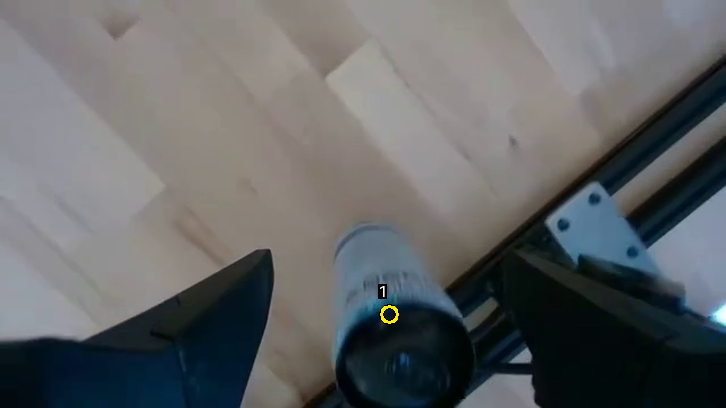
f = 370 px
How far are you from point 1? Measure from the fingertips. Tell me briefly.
Close to 1.5 inches.
